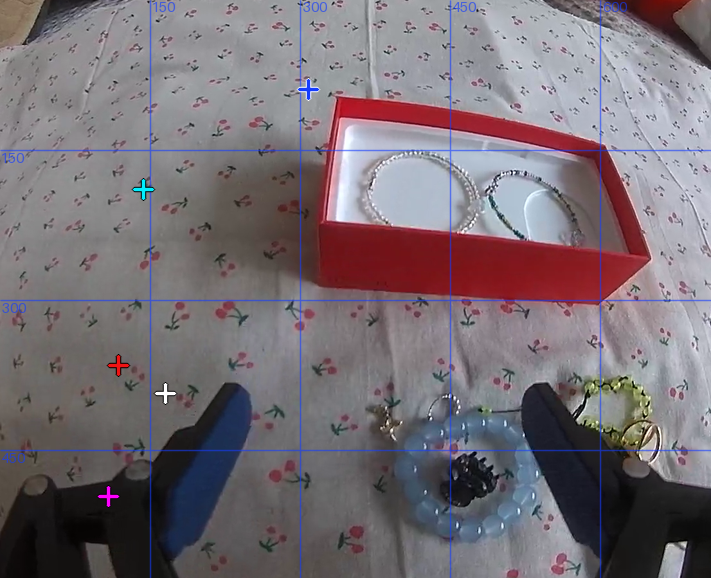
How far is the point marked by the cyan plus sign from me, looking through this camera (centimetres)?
24.2 centimetres

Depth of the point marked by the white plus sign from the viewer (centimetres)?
17.3 centimetres

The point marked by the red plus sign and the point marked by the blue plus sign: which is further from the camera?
the point marked by the blue plus sign

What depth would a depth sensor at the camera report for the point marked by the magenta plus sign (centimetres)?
6.2 centimetres

